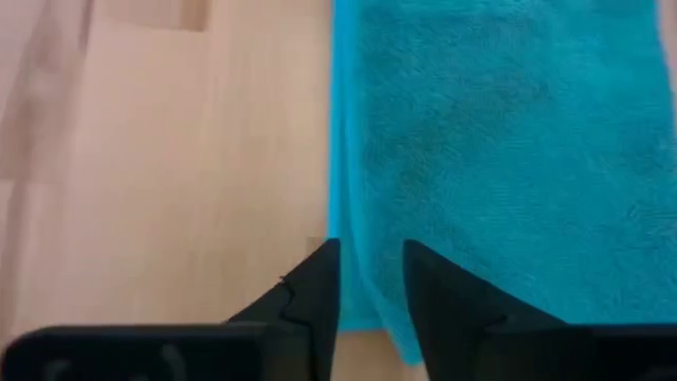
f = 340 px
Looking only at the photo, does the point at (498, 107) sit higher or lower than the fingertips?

higher

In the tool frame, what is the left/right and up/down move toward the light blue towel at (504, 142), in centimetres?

5.3 to the right; 2.9 up

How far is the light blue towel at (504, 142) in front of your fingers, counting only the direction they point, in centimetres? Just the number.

3.6

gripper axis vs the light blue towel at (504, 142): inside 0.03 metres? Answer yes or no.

no

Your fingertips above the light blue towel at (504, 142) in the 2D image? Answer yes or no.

no

